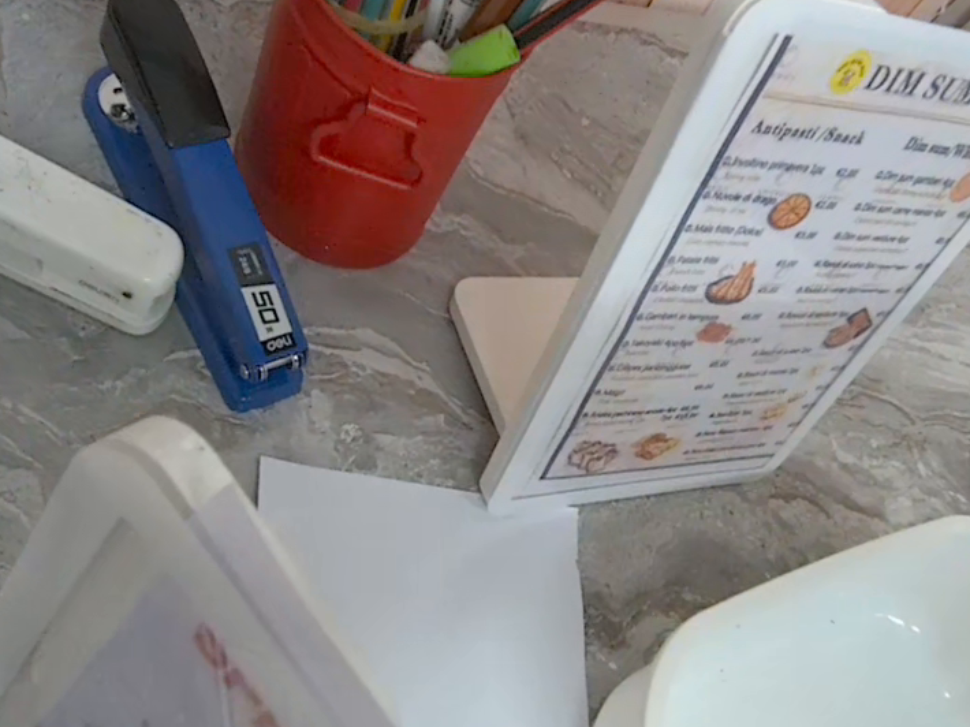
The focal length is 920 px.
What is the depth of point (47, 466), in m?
0.32
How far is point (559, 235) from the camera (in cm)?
46.5
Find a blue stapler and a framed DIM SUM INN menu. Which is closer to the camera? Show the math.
Blue stapler: at (149, 100), depth ≈ 33.2 cm
Framed DIM SUM INN menu: at (850, 134), depth ≈ 28.7 cm
Depths: 28.7 < 33.2
Closer: framed DIM SUM INN menu
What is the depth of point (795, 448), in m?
0.48
